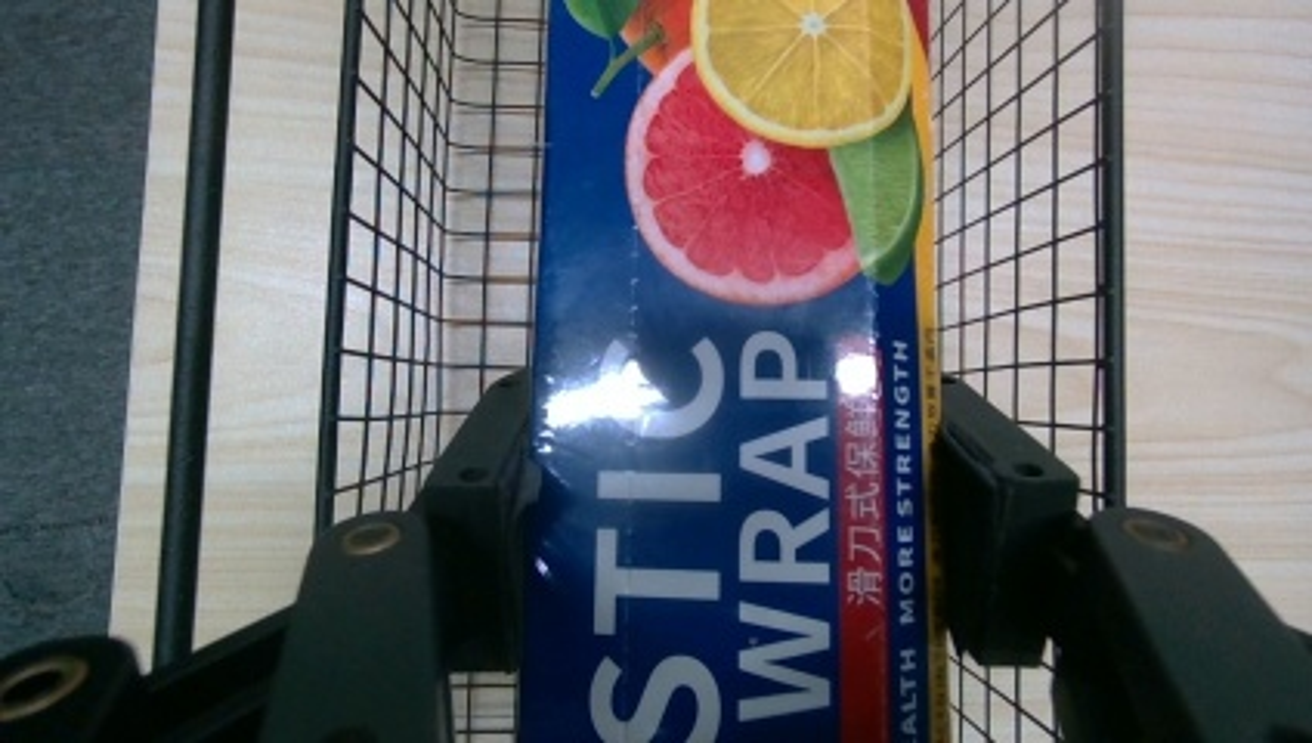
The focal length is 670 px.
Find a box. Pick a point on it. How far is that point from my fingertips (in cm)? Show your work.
Where the fingertips would meet: pixel (717, 410), depth ≈ 11.2 cm
Box: pixel (734, 626), depth ≈ 6.5 cm
Forward = object depth - fingertip depth = 6.5 - 11.2 = -4.7 cm
Right of the fingertips ≈ -0.3 cm
Down from the fingertips ≈ 1.8 cm
Straight-line distance = sqrt(forward^2 + right^2 + down^2) = sqrt((-4.7)^2 + (-0.3)^2 + 1.8^2) = 5.0 cm
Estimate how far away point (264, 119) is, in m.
0.192
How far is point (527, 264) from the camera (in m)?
0.194
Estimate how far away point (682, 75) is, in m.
0.073
